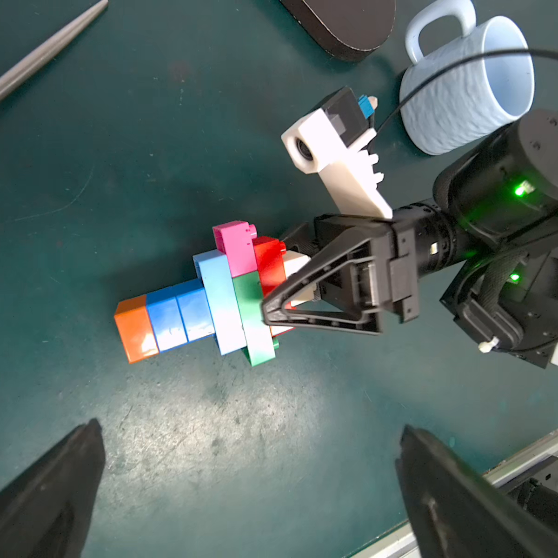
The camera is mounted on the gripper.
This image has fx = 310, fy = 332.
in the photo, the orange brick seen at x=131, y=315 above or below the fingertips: Above
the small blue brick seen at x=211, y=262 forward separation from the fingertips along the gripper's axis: 5 inches
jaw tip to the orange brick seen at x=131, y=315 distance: 5 inches
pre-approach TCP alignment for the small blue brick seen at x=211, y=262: Left by 1 inch; up by 0 inches
